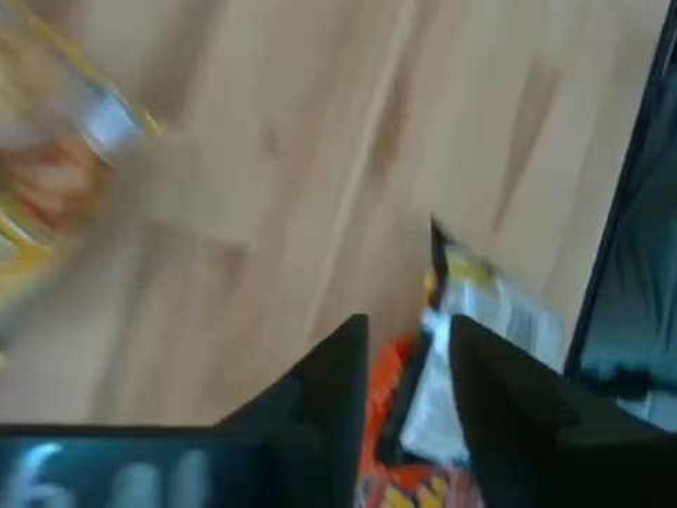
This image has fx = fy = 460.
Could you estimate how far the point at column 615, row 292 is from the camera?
0.676 m
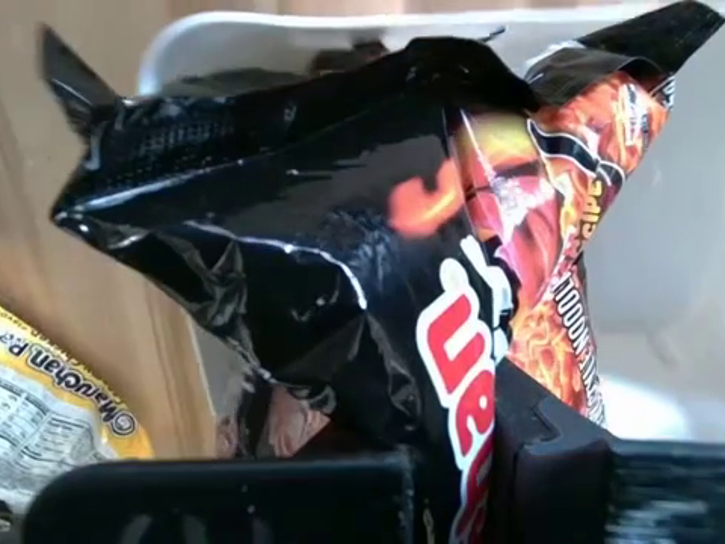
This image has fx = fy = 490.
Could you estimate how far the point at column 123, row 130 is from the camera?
0.075 m
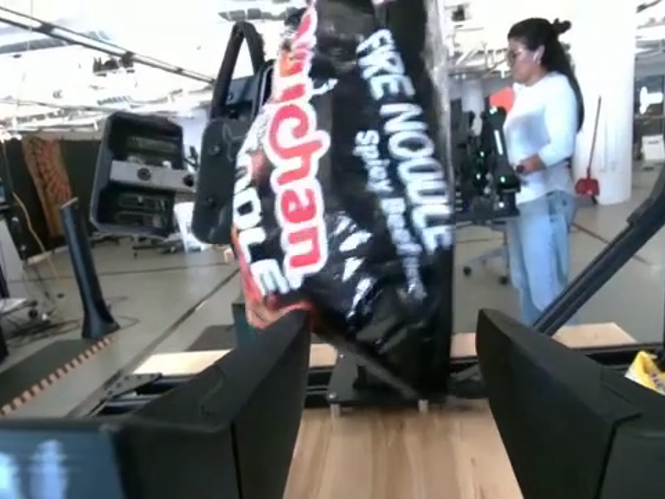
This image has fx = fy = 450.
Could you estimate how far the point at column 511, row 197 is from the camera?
1.708 m
